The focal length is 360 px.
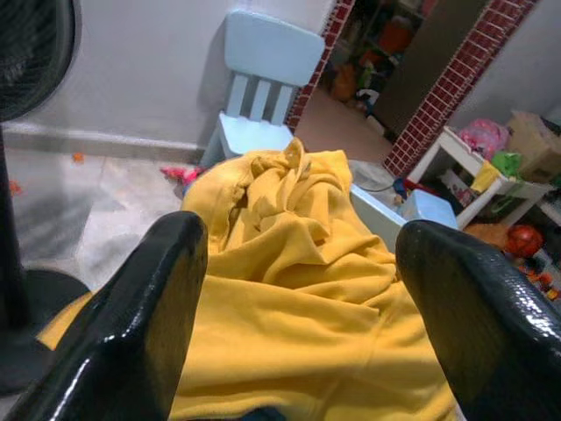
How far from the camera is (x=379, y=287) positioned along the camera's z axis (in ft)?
0.901

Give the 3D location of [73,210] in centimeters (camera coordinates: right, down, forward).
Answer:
(-63.6, 0.0, 107.9)

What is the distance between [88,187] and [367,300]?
1144 millimetres

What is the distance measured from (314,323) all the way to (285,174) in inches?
6.21

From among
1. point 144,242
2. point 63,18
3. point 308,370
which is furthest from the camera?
point 63,18

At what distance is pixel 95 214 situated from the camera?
109.6 centimetres

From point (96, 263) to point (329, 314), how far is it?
918 mm

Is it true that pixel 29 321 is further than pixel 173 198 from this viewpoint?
No

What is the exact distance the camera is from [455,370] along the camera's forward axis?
7.7cm

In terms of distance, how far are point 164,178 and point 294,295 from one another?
1.186 meters

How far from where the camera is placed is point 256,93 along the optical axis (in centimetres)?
129.1

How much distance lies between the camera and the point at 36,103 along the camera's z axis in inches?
15.54

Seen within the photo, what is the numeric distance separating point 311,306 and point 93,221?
1.016 m

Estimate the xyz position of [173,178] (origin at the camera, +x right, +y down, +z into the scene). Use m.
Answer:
(-0.410, -0.119, 1.339)

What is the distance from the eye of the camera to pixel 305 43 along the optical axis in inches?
48.56

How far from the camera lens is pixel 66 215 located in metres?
1.054

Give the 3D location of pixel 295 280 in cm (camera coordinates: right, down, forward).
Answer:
(0.9, 5.2, 26.5)

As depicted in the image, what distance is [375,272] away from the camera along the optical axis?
28.5cm

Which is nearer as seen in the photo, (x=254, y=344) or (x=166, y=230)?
(x=166, y=230)

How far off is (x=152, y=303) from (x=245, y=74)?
50.49 inches

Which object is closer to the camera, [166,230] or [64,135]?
[166,230]

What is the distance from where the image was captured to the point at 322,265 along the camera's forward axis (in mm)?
274

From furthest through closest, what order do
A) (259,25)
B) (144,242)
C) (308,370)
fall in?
(259,25)
(308,370)
(144,242)
